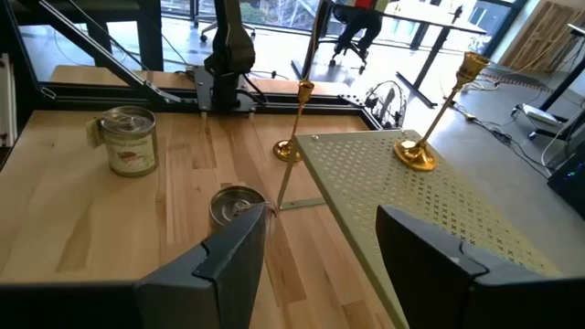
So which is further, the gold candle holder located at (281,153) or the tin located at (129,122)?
the gold candle holder
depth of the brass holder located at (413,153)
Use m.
0.431 m
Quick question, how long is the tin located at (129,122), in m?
0.116 m
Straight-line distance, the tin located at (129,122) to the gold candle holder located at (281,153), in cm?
28.0 cm
